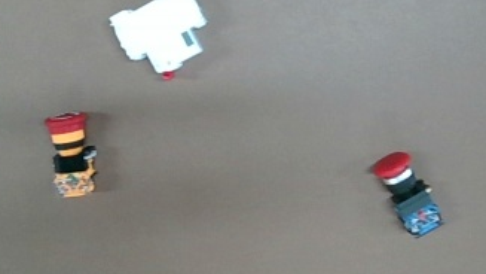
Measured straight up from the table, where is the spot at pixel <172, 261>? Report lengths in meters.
0.000
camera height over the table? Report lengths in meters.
0.564
